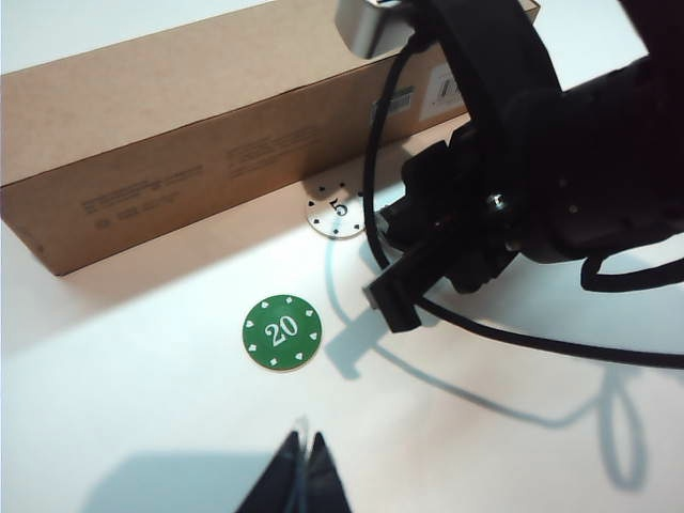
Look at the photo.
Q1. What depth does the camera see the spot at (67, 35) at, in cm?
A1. 32.3cm or so.

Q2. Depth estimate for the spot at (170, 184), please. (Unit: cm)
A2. Its depth is about 23.3cm.

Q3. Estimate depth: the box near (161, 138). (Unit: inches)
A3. 8.2in from the camera.

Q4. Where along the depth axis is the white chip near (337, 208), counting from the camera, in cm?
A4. That's 27.7cm.

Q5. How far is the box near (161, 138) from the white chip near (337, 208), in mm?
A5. 103mm or so.

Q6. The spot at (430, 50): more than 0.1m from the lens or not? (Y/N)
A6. Y

